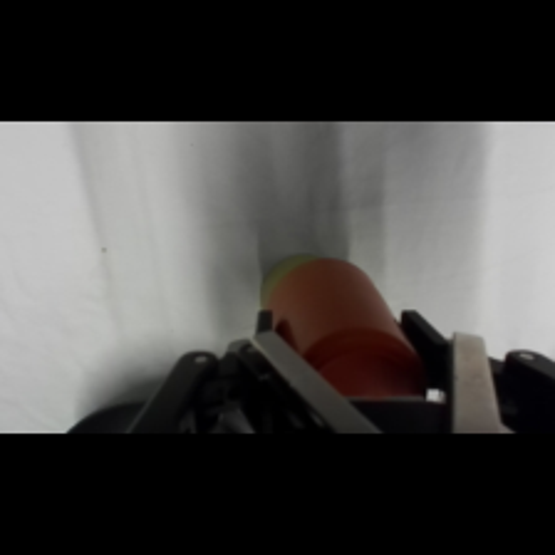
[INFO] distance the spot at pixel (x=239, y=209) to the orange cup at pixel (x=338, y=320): 16 cm
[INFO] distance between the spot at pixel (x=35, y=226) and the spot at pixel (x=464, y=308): 38 cm
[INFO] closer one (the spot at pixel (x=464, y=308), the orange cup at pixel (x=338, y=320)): The orange cup at pixel (x=338, y=320)
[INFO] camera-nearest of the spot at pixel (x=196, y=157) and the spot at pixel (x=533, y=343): The spot at pixel (x=196, y=157)
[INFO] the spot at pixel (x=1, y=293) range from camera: 26 cm
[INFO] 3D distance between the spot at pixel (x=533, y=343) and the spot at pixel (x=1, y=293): 49 cm
